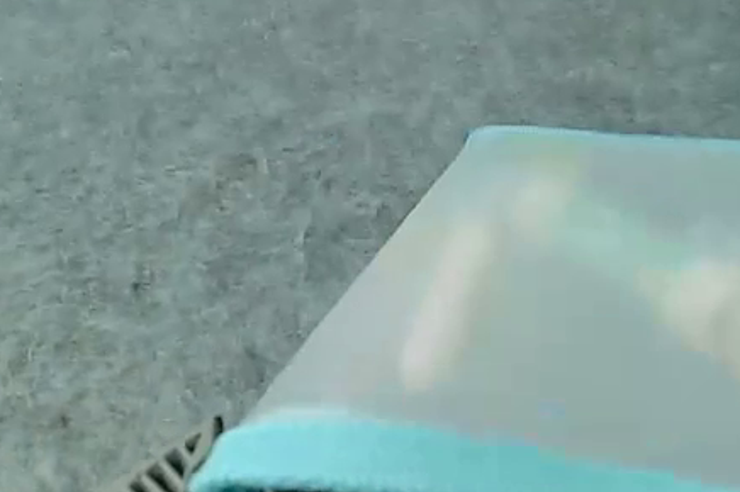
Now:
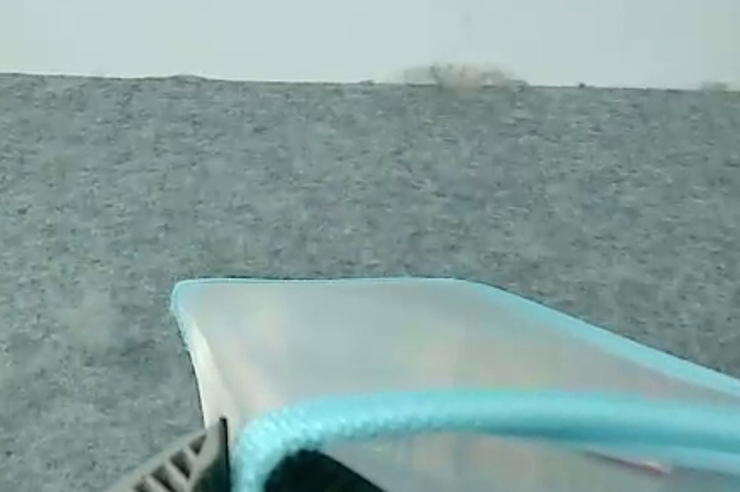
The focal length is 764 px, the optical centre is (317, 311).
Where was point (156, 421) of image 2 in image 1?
out of view
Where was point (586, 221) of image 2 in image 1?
[325, 63]
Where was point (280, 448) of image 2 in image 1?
moved
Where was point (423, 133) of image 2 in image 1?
[136, 4]
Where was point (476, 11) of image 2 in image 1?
out of view
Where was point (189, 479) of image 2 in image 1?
on the gripper
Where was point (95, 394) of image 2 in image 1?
out of view
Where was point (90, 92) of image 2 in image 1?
out of view
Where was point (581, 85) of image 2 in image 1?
out of view
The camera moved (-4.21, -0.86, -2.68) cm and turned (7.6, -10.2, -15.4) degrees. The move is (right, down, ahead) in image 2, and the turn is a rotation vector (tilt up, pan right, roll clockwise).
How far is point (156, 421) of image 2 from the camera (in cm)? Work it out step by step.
Same point in image 1: out of view, so can't triangulate
Depth by eye ≈ 28.0 cm
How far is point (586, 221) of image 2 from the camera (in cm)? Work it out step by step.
Same point in image 1: (325, 63)
Lens distortion: small
Without the rotation = (325, 63) rotated by (-7.6, 10.2, 15.4) degrees = (511, 194)
Shift in x = 511 - 586 = -75 px
Pixels from centre = 511 - 317 = 194 px
Depth = (focal length * move right - pixels from centre * move ahead) / shift = (764 * (-4.21) - 194 * (-2.68)) / (-75) = (-3216.44 - (-519.92)) / (-75) = -2696.52 / (-75) = 36.0 cm
